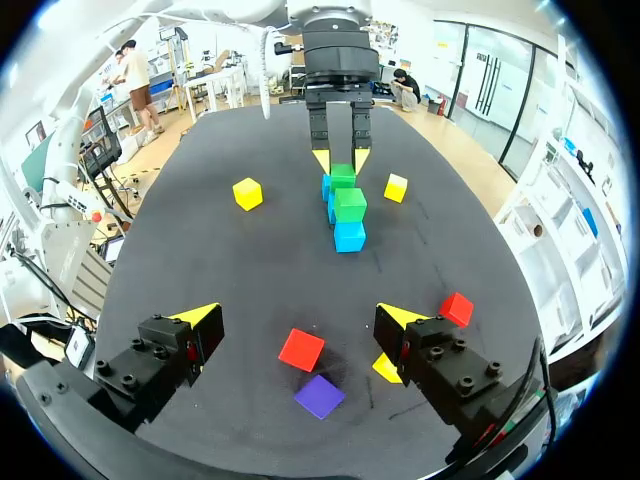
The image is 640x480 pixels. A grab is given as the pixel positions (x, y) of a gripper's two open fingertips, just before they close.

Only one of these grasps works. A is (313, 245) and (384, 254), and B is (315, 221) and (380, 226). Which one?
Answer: B

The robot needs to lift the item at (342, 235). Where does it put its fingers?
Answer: [[326, 223], [369, 221]]

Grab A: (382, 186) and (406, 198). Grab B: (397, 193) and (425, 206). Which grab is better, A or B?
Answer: A

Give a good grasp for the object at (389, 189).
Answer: [[380, 186], [408, 197]]

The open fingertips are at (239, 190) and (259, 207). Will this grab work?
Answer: Yes

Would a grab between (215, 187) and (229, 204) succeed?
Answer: No

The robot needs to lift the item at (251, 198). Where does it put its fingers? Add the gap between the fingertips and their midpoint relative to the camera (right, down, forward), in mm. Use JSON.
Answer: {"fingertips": [[230, 206], [268, 192]], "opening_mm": 60, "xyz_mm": [-83, -50, 301]}

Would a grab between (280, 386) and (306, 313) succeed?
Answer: Yes

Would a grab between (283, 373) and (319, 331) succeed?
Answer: Yes

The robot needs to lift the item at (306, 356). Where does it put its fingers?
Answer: [[276, 342], [328, 362]]

